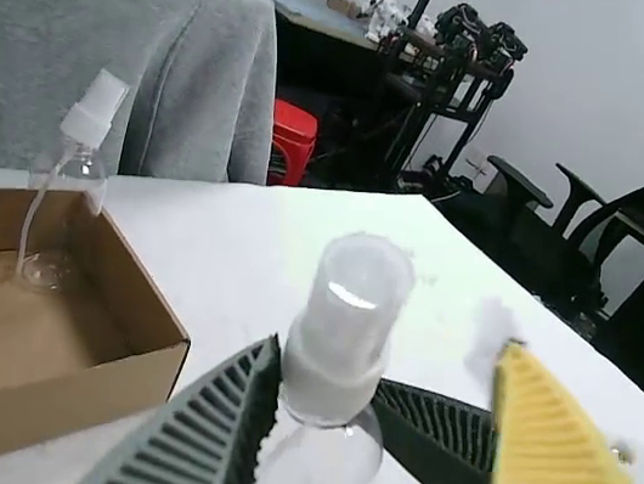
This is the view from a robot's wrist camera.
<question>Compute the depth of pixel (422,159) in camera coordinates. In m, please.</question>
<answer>~3.007 meters</answer>
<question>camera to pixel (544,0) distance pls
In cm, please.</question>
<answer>~258.4 centimeters</answer>
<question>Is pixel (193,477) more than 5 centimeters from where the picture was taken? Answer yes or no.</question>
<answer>yes</answer>
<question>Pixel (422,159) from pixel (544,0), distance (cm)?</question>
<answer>~94.9 centimeters</answer>
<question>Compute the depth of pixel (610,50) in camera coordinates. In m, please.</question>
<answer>~2.350 meters</answer>
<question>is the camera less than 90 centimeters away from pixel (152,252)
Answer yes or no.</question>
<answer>yes</answer>
